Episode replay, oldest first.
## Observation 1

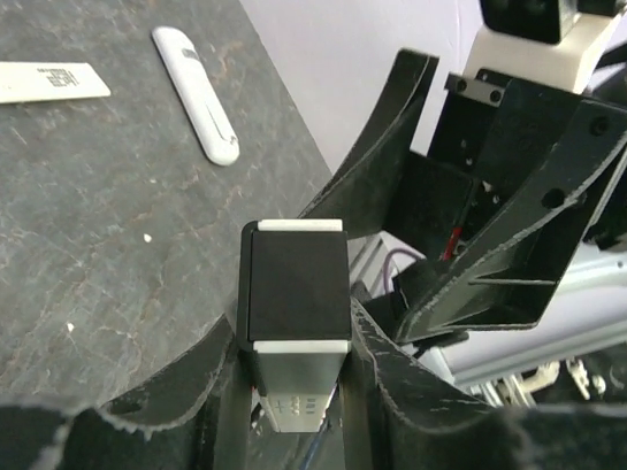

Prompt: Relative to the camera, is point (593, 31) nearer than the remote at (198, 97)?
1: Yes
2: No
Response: 1: Yes

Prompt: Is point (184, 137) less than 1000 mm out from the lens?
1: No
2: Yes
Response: 2: Yes

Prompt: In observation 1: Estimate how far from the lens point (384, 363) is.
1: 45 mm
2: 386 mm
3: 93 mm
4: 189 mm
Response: 3: 93 mm

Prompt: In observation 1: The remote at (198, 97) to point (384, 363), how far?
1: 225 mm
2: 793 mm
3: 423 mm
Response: 3: 423 mm

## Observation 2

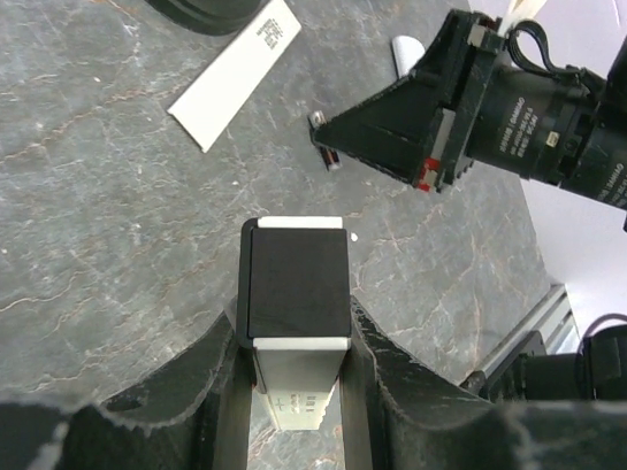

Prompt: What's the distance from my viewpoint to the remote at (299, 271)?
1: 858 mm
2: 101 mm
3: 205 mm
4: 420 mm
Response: 2: 101 mm

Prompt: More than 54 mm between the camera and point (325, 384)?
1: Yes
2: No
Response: 1: Yes

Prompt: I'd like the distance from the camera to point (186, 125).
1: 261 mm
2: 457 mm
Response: 1: 261 mm

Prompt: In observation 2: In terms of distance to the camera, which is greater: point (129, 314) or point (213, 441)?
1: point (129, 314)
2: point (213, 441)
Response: 1: point (129, 314)

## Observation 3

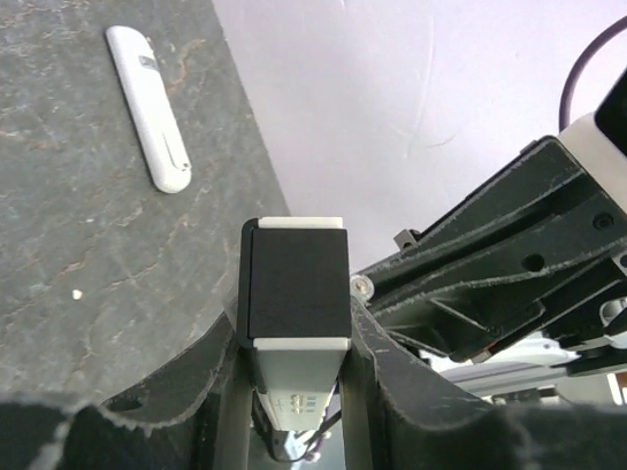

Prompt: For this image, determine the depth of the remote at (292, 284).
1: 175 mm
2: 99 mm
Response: 2: 99 mm

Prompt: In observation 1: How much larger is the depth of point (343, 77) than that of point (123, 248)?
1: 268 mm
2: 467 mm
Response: 2: 467 mm

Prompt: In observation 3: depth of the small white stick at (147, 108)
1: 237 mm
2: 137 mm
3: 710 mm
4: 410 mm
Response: 4: 410 mm

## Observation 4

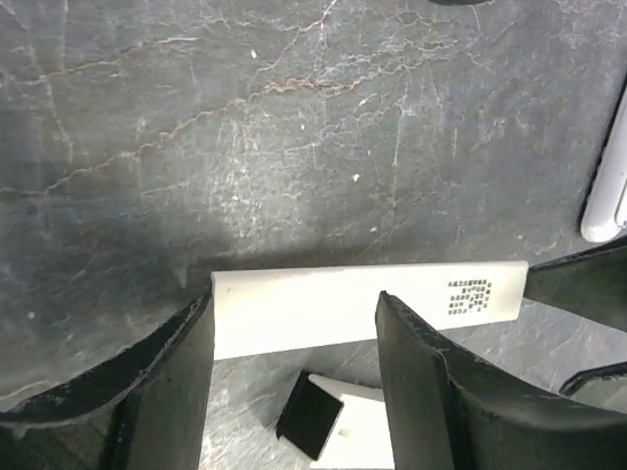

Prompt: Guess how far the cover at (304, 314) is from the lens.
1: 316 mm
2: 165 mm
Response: 2: 165 mm

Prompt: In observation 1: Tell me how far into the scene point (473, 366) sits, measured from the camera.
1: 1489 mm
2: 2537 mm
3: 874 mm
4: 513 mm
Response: 3: 874 mm

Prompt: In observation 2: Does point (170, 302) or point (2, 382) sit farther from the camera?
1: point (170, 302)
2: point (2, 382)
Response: 1: point (170, 302)

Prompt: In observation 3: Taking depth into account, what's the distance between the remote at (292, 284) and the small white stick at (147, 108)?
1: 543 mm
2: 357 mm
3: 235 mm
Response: 2: 357 mm

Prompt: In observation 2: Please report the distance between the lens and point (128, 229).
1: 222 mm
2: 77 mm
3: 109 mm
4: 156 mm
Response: 1: 222 mm

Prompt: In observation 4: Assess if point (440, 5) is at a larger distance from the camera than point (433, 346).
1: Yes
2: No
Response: 1: Yes

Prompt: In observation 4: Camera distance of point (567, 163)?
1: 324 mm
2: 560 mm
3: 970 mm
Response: 1: 324 mm

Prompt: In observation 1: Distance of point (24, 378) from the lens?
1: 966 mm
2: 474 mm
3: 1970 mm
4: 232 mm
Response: 4: 232 mm

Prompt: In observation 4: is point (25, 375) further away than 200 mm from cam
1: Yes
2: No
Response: 2: No

